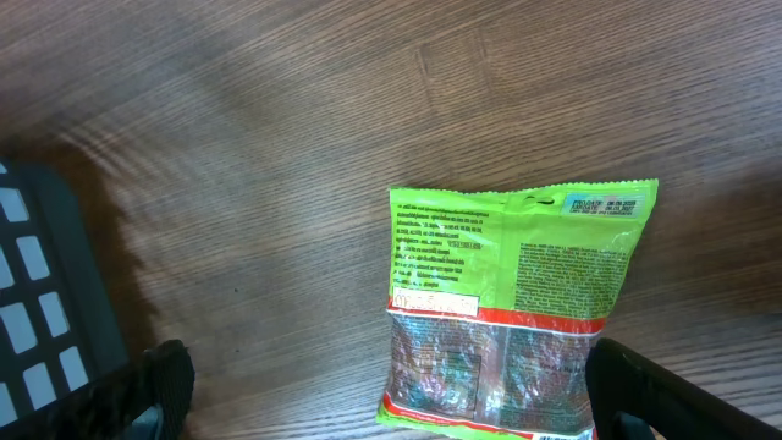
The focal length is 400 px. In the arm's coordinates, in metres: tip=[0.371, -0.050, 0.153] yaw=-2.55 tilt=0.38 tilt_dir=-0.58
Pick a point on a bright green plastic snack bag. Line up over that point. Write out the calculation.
Bright green plastic snack bag: at (511, 258)
Spot straight below the gripper: (427, 256)
Error right in the picture ≈ 0.047 m
Error up in the picture ≈ 0.001 m
Picture right, in the arm's axes = (cos(yaw), sin(yaw)) = (cos(-2.55), sin(-2.55)) = (-0.830, -0.558)
Picture up, in the arm's axes = (-sin(yaw), cos(yaw)) = (0.558, -0.830)
Move = error right * picture right + error up * picture up = 0.047 * (-0.830, -0.558) + 0.001 * (0.558, -0.830) = (-0.038, -0.027) m
New position = tip + move = (0.371, -0.050) + (-0.038, -0.027) = (0.333, -0.077) m
Distance to move = sqrt((-0.038)^2 + (-0.027)^2) = 0.047 m
Lined up before moving (within 0.02 m)? 0.047 >= 0.02, so no
